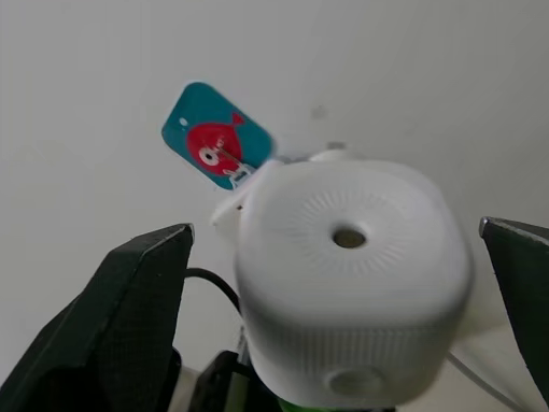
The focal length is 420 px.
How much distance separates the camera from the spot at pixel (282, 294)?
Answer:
87 millimetres.
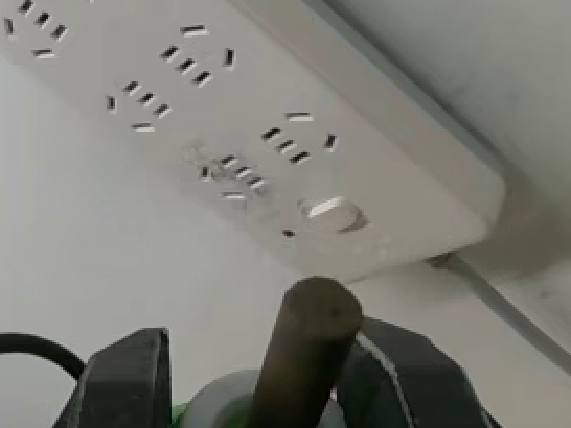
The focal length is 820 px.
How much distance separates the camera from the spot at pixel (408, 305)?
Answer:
378 millimetres.
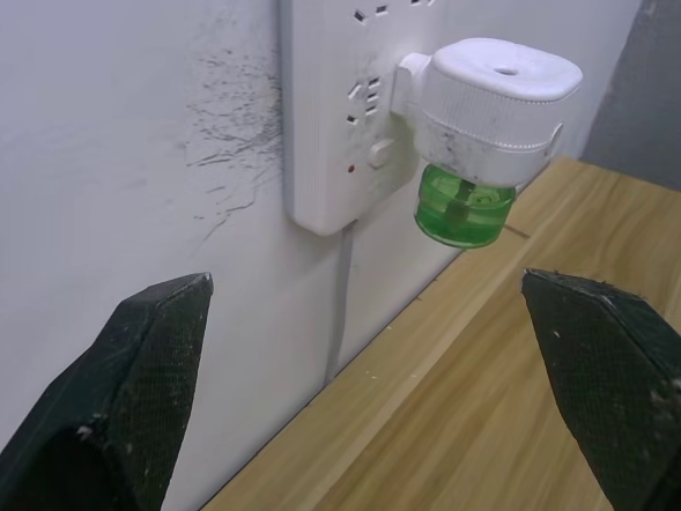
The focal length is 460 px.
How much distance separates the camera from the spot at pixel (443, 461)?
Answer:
334 millimetres.
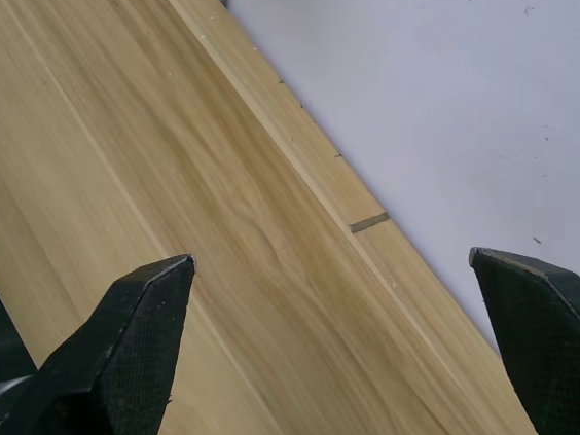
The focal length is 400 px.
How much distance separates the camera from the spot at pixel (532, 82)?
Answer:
250 millimetres.
